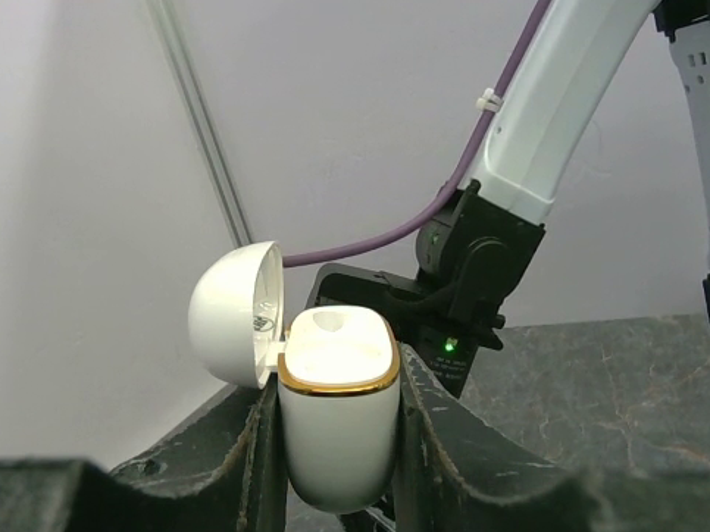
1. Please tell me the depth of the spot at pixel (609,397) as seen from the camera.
0.596 m
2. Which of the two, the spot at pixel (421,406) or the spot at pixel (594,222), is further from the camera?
The spot at pixel (594,222)
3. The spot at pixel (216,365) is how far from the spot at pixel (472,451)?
0.051 m
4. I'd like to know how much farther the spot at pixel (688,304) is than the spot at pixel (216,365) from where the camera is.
0.649 m
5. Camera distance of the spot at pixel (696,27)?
0.376 m
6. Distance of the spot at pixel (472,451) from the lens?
0.082 m
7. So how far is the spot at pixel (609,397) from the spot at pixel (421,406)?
0.566 m
